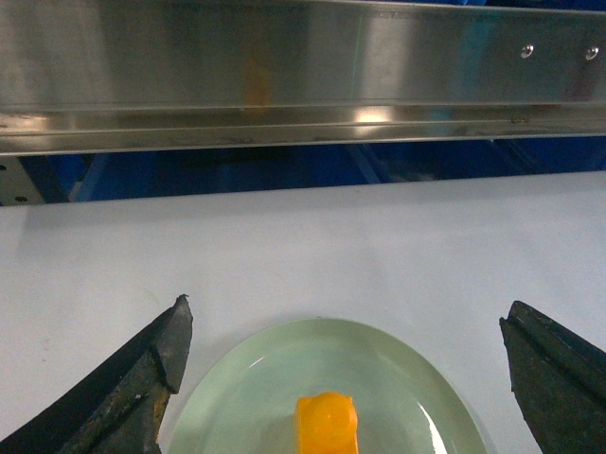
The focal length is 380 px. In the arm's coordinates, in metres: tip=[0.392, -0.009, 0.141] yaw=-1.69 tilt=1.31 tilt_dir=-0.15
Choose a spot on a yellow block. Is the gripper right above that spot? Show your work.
Yellow block: at (327, 424)
Spot straight below the gripper: below the picture
Offset right in the picture ≈ 0.007 m
Offset up in the picture ≈ 0.011 m
Picture right, in the arm's axes = (cos(yaw), sin(yaw)) = (cos(-1.69), sin(-1.69)) = (-0.119, -0.993)
Picture up, in the arm's axes = (-sin(yaw), cos(yaw)) = (0.993, -0.119)
Move = offset right × picture right + offset up × picture up = 0.007 × (-0.119, -0.993) + 0.011 × (0.993, -0.119) = (0.010, -0.008) m
Target = tip + move = (0.392, -0.009) + (0.010, -0.008) = (0.402, -0.017) m
Length of the move = √(0.010² + (-0.008)²) = 0.013 m
Lined up (within 0.02 m)? 0.013 < 0.02, so yes
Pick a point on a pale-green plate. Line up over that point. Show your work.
Pale-green plate: at (238, 379)
Spot straight below the gripper: below the picture
Offset right in the picture ≈ -0.045 m
Offset up in the picture ≈ 0.052 m
Picture right, in the arm's axes = (cos(yaw), sin(yaw)) = (cos(-1.69), sin(-1.69)) = (-0.119, -0.993)
Picture up, in the arm's axes = (-sin(yaw), cos(yaw)) = (0.993, -0.119)
Move = offset right × picture right + offset up × picture up = -0.045 × (-0.119, -0.993) + 0.052 × (0.993, -0.119) = (0.057, 0.038) m
Target = tip + move = (0.392, -0.009) + (0.057, 0.038) = (0.449, 0.029) m
Length of the move = √(0.057² + 0.038²) = 0.069 m
Already lined up (within 0.02 m)? 0.069 ≥ 0.02, so no
